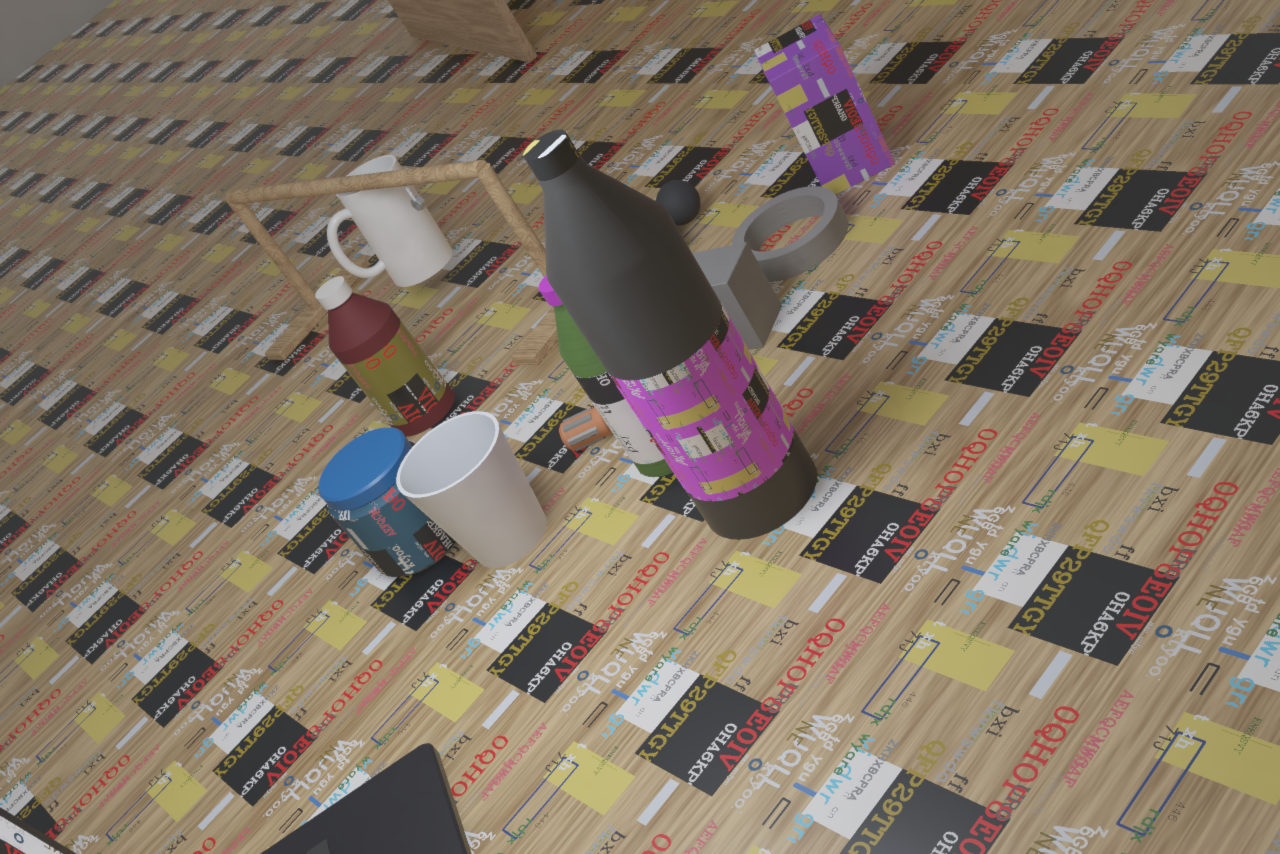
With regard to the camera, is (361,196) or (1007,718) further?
(361,196)

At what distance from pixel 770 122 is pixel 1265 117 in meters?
0.516

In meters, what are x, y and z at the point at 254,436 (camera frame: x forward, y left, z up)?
(1.540, 0.397, -0.010)

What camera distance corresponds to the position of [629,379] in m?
0.966

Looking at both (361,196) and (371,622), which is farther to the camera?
(361,196)

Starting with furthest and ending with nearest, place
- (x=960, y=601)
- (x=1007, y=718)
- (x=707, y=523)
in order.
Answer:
(x=707, y=523) → (x=960, y=601) → (x=1007, y=718)

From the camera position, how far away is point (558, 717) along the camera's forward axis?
100.3 cm

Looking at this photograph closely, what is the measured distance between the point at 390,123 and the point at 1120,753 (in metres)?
1.522

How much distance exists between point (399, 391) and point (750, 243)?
13.45 inches

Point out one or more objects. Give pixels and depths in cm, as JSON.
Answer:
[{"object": "bottle", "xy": [384, 359], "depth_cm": 133.1}, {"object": "mug", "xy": [391, 230], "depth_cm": 148.9}]

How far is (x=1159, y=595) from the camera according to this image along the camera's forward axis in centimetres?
83.6

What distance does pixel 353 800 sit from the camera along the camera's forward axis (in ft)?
3.356

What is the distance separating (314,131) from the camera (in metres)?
2.185

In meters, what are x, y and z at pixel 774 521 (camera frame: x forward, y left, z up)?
(1.032, -0.093, -0.065)

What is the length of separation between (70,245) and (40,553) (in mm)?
923

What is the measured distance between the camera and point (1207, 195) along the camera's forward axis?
107.6cm

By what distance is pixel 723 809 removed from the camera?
875 millimetres

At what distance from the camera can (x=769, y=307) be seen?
1220mm
